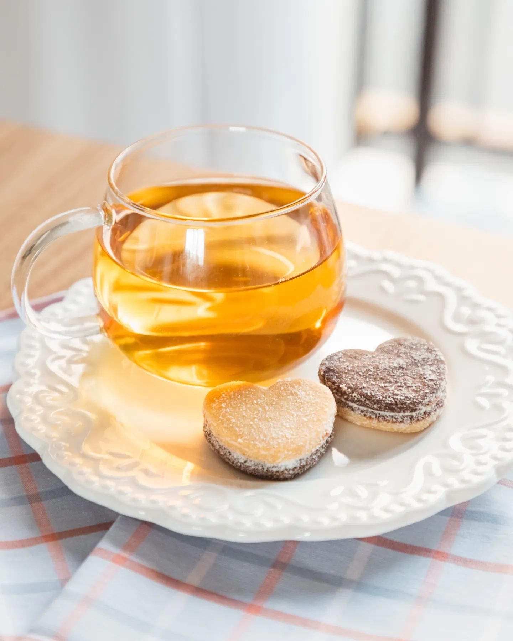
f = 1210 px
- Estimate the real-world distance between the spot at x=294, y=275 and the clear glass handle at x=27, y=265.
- Approx. 9.6 cm.
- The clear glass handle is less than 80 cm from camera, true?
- Yes.
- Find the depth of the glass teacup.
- Approx. 42.0 cm.
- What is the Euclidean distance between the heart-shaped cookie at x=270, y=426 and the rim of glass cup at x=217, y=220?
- Approx. 7.1 cm.
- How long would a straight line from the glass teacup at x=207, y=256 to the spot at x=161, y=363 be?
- Approx. 4.7 cm.
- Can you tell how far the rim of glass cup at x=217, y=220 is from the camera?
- Approx. 40.3 cm.
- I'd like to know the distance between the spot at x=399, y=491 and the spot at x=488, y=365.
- Approx. 8.1 cm.
